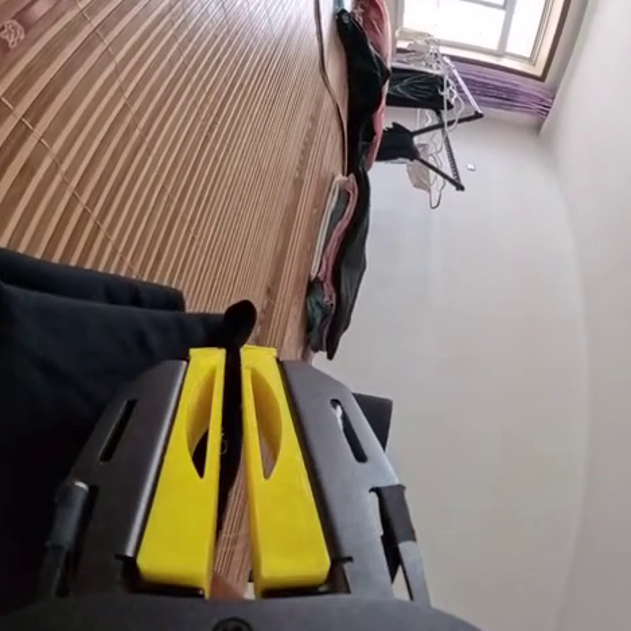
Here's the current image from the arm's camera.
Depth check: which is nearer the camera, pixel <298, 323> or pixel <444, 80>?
Pixel <298, 323>.
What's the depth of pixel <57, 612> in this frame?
3.6 cm.
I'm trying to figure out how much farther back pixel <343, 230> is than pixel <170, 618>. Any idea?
102.0 cm.
